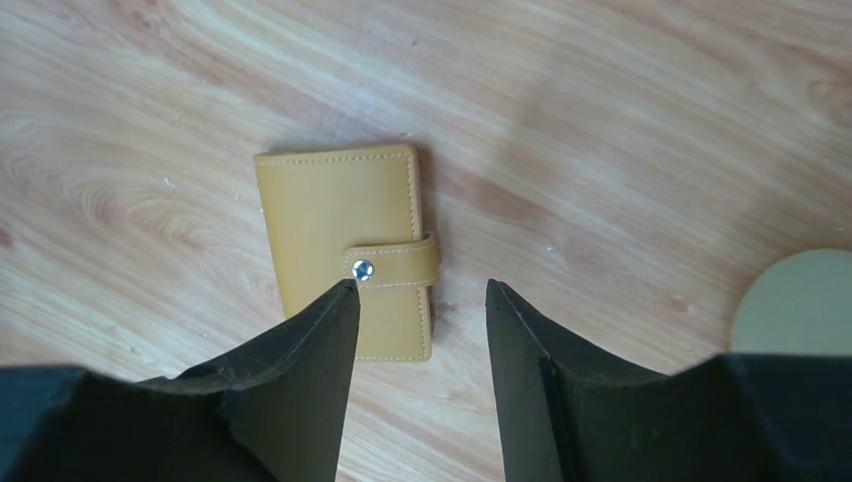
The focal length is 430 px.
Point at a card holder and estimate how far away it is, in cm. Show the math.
Pixel: (339, 196)
Endpoints: (336, 151), (372, 359)
Apparent span = sqrt((372 - 336)**2 + (359 - 151)**2) = 211 px
True span ~ 10.2 cm
Depth = focal length * true span / apparent span = 430 * 10.2 / 211 = 20.8 cm
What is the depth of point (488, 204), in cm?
19.5
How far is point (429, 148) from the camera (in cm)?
19.2
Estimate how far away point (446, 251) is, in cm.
20.6
